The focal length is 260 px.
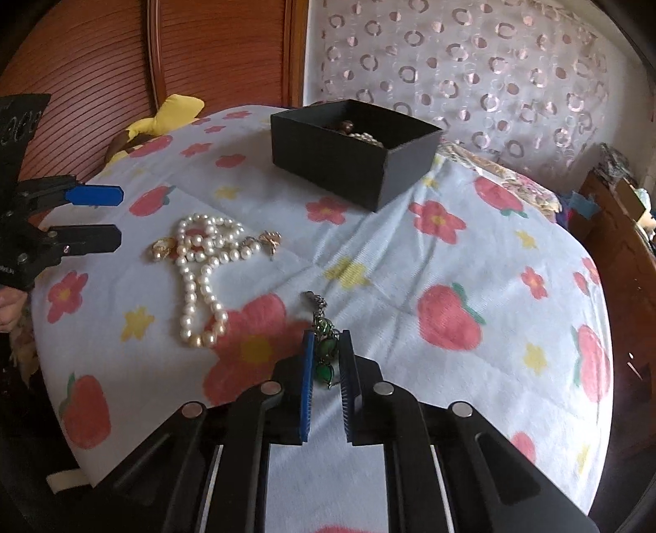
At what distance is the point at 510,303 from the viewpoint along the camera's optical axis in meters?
0.156

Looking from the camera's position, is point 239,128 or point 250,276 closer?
point 250,276

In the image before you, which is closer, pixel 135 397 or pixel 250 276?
pixel 135 397

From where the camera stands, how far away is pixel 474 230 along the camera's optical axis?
20.7cm

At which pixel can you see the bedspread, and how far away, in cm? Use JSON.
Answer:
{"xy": [410, 254], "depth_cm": 17.9}

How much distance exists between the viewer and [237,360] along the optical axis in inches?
4.70

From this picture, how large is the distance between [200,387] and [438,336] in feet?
0.441

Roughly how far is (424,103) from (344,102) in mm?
1818

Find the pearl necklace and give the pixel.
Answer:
(203,266)

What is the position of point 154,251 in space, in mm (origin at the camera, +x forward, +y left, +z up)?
(161, 131, 12)

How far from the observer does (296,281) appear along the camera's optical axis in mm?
156

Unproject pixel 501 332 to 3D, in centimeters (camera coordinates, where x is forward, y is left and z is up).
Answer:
(13.9, -11.7, -4.3)

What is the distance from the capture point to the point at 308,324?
0.450 feet

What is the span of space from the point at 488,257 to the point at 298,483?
0.680ft

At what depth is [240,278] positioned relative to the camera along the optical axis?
153mm

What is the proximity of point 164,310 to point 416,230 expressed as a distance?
19.2 cm

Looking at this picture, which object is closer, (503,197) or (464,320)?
(464,320)

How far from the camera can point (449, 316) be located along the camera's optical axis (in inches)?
5.74

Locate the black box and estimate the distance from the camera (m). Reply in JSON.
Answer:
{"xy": [354, 152], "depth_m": 0.176}

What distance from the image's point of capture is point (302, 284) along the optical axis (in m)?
0.154
